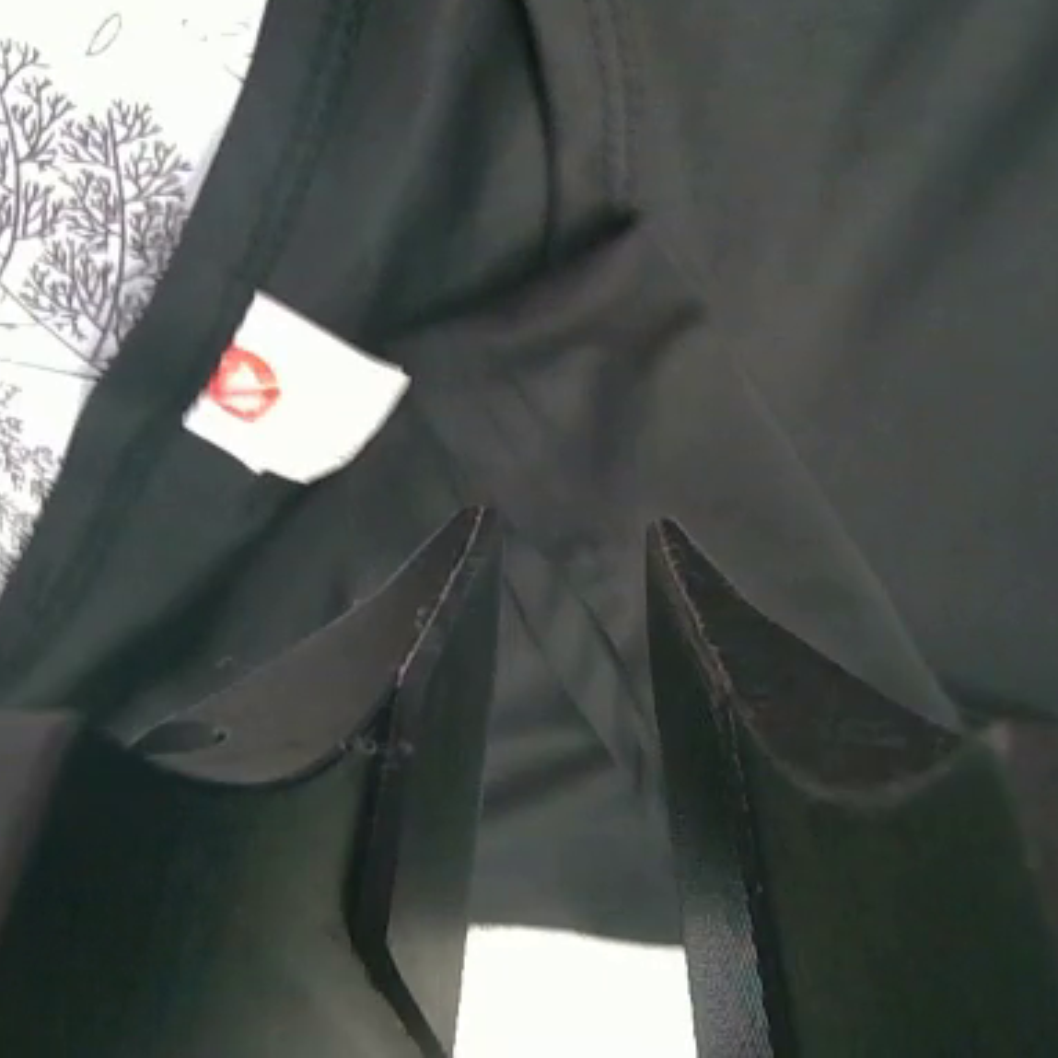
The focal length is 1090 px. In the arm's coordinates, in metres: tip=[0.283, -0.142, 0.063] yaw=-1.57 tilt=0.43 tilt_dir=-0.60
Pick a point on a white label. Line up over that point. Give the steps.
White label: at (294, 401)
Where the gripper would land: (505, 390)
Gap right in the picture ≈ -0.034 m
Gap up in the picture ≈ 0.008 m
Picture right, in the arm's axes = (cos(yaw), sin(yaw)) = (cos(-1.57), sin(-1.57)) = (0.001, -1.000)
Picture up, in the arm's axes = (-sin(yaw), cos(yaw)) = (1.000, 0.001)
Move = gap right × picture right + gap up × picture up = -0.034 × (0.001, -1.000) + 0.008 × (1.000, 0.001) = (0.008, 0.034) m
New position = tip + move = (0.283, -0.142) + (0.008, 0.034) = (0.291, -0.108) m
Distance to move = √(0.008² + 0.034²) = 0.035 m
Already lined up (within 0.02 m)? 0.035 ≥ 0.02, so no
